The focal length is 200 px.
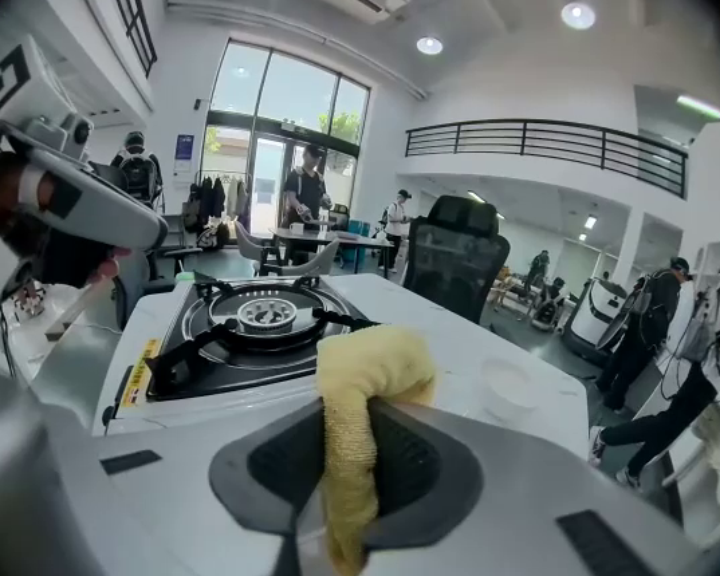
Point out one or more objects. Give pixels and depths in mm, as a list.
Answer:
- cloth [361,371]: 97 mm
- stove [262,318]: 219 mm

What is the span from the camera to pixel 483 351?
1.208ft

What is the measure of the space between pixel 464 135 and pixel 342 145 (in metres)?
2.834

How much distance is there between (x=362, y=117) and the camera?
14.196 ft

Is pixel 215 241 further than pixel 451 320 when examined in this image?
Yes

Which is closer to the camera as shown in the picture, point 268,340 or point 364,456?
point 364,456

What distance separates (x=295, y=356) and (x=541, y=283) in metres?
4.535

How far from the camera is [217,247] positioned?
3477 millimetres

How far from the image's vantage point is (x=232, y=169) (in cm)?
331.4

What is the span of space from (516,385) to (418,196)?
21.180 ft

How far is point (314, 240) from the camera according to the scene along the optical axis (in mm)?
1544

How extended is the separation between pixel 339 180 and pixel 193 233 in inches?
136.93

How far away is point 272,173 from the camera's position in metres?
3.849

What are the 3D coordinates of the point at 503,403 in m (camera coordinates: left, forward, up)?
(-0.216, 0.240, -0.170)

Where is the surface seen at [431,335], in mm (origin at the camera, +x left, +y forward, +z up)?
(-148, 402, -98)

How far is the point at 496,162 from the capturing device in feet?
10.578

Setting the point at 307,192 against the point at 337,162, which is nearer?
the point at 307,192

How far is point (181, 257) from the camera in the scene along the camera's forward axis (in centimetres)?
102.1
